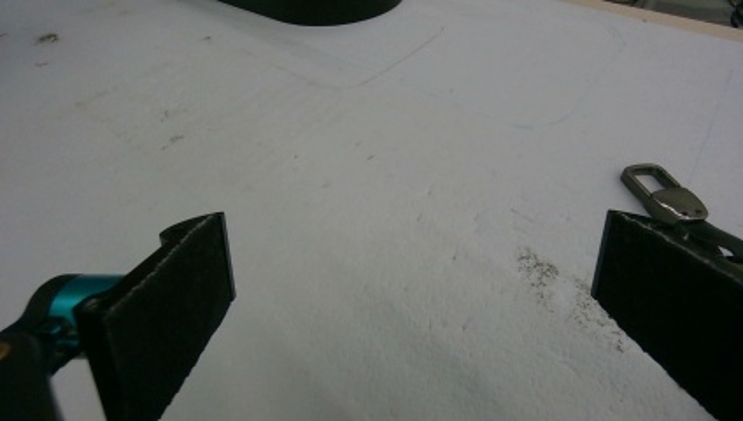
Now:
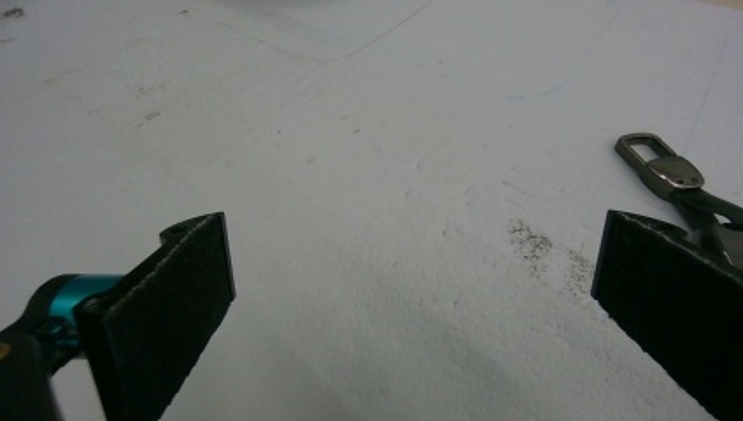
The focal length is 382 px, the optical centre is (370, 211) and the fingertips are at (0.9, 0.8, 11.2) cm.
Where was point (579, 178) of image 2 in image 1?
[585, 207]
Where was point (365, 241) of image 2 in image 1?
[377, 265]
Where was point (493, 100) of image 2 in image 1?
[502, 129]
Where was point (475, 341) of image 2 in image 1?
[483, 365]
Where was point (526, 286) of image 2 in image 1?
[533, 313]
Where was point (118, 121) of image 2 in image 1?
[144, 144]
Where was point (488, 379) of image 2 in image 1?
[495, 404]
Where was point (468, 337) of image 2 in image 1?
[476, 362]
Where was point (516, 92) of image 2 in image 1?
[524, 121]
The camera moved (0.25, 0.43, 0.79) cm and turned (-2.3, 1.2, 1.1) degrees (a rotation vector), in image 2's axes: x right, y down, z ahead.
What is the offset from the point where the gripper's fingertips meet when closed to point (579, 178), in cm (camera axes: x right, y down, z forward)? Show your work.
Match in image 1: (585, 207)
Lens distortion: small
With the camera's turn undone = (585, 207) rotated by (2.3, -1.2, -1.1) degrees = (575, 188)
Parallax in y = 188 - 178 = 10 px
Pixels from centre = 188 - 211 = -23 px
Depth = (focal length × move down - pixels from centre × move ahead) / parallax = (382 × 0.43 - (-23) × 0.79) / 10 = (164.26 - (-18.17)) / 10 = 182.43 / 10 = 18.2 cm
Right of the camera = (x - centre x) × depth / focal length = (579 - 370) × 18.2 / 382 = 10.0 cm
Down from the camera = (y - centre y) × depth / focal length = (178 - 211) × 18.2 / 382 = -1.6 cm
Offset = (right, down, depth) - fingertips = (10.0, -1.6, 18.2) - (0.9, 0.8, 11.2) = (9.1, -2.4, 7.0) cm
Would the fingertips close on that exact spot? no
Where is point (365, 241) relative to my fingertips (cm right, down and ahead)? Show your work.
Match in image 1: (377, 265)
Lens distortion: small
With the camera's turn undone = (377, 265) rotated by (2.3, -1.2, -1.1) degrees = (370, 249)
Parallax in y = 249 - 241 = 8 px, too small to triangulate
Estimated depth ≈ 16.6 cm
Right of the camera = (x - centre x) × depth / focal length = (365 - 370) × 16.6 / 382 = -0.2 cm
Down from the camera = (y - centre y) × depth / focal length = (241 - 211) × 16.6 / 382 = 1.3 cm
Offset = (right, down, depth) - fingertips = (-0.2, 1.3, 16.6) - (0.9, 0.8, 11.2) = (-1.1, 0.5, 5.4) cm
Would the fingertips close on that exact spot? no
